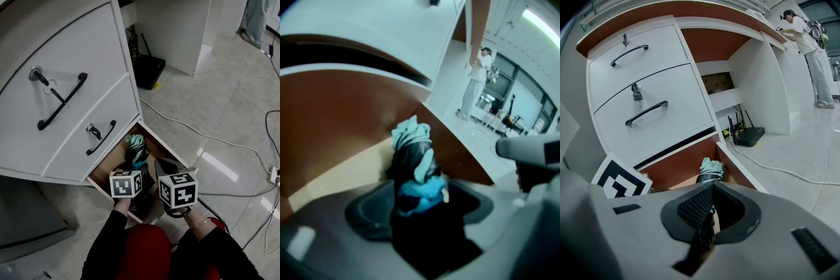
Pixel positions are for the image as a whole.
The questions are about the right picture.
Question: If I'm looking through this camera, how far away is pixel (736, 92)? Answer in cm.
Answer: around 62.7 cm

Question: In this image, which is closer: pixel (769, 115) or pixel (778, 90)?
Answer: pixel (778, 90)

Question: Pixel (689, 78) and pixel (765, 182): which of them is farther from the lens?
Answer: pixel (765, 182)

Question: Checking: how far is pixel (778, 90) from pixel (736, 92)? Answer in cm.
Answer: around 36.6 cm

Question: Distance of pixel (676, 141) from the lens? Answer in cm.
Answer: around 21.0 cm

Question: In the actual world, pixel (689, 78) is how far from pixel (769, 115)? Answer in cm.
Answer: around 58.3 cm

